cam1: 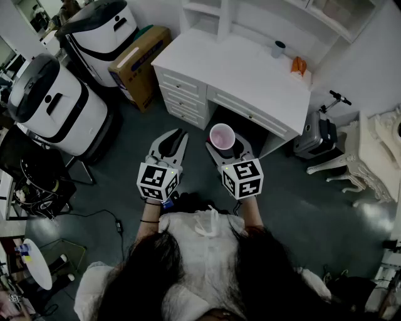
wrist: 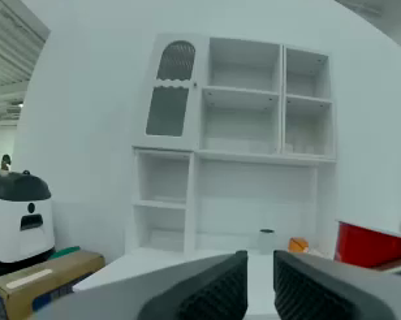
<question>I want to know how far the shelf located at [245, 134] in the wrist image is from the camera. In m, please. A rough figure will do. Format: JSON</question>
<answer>{"estimate_m": 1.11}</answer>
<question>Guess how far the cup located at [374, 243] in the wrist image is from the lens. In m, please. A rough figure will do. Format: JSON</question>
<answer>{"estimate_m": 0.09}</answer>
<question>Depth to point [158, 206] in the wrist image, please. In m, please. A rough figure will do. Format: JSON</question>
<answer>{"estimate_m": 0.91}</answer>
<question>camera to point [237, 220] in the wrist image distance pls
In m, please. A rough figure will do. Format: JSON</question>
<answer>{"estimate_m": 1.06}</answer>
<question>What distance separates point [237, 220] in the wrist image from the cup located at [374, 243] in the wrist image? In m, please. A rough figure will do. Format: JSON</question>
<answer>{"estimate_m": 1.01}</answer>
